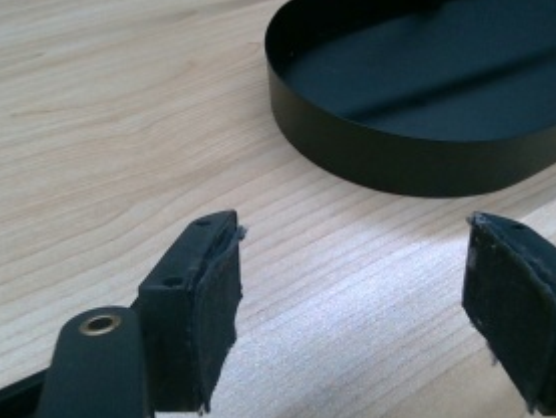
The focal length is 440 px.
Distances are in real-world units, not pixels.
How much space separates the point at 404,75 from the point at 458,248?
114 millimetres

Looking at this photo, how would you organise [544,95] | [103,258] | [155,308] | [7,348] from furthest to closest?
[544,95]
[103,258]
[7,348]
[155,308]

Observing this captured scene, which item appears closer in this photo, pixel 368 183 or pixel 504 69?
pixel 368 183

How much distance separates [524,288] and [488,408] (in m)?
0.068

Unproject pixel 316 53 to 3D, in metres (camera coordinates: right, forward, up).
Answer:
(0.022, 0.250, 0.089)

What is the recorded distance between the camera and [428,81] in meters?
0.229

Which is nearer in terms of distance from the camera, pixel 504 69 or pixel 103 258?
pixel 103 258

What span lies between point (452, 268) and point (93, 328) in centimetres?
12.5

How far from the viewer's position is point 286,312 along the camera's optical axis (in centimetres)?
14.7

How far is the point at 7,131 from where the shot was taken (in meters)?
0.219

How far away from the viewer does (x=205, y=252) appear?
0.082 m

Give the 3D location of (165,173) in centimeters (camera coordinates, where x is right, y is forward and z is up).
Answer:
(-4.8, 19.4, 1.5)

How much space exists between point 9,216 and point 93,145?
0.155 feet

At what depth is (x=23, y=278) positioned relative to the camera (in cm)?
16.2

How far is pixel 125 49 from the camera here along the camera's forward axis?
0.267 metres

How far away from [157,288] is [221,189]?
0.118m

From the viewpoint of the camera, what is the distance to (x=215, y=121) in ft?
0.711

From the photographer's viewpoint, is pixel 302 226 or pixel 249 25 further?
pixel 249 25

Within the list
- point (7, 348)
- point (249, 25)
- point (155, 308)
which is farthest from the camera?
point (249, 25)

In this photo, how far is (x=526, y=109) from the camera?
210mm

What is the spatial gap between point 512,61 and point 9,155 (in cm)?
26.4

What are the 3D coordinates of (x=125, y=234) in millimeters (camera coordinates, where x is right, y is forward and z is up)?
(-59, 173, -10)

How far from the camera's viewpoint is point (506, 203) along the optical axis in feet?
0.565
